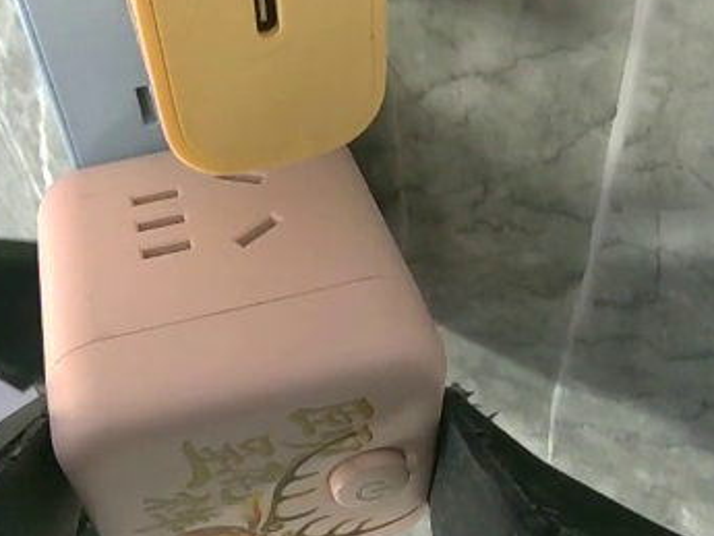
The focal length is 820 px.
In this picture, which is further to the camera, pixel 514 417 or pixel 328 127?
pixel 514 417

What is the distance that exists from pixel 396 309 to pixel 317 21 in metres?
0.042

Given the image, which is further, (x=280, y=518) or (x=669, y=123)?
(x=280, y=518)

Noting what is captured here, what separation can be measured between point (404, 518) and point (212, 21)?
0.292 ft

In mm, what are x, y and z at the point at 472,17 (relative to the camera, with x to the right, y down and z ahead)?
(17, -37, 122)

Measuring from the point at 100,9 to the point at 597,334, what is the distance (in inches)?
3.92

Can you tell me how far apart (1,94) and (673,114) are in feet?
0.984

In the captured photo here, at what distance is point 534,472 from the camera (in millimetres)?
101

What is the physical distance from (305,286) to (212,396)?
23 millimetres

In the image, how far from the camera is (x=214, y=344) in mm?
114

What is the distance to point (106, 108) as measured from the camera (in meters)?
0.144

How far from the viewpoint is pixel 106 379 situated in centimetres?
11.0

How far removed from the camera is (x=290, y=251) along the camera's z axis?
127mm

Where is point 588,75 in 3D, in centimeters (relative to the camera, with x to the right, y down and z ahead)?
(3.1, -2.6, 11.3)

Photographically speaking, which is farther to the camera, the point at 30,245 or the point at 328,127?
the point at 30,245

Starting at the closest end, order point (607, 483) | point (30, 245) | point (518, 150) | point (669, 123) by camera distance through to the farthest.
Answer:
point (669, 123)
point (518, 150)
point (607, 483)
point (30, 245)

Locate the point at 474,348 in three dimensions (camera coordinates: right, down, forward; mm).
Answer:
(24, 17, 168)

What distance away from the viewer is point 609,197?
12.2cm

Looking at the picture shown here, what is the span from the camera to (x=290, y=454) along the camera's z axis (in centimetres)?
11.9

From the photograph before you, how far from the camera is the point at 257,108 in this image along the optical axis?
0.354ft

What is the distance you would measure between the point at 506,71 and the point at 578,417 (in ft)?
0.221

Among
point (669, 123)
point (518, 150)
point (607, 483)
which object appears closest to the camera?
point (669, 123)

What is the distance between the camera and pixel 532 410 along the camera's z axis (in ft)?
0.540
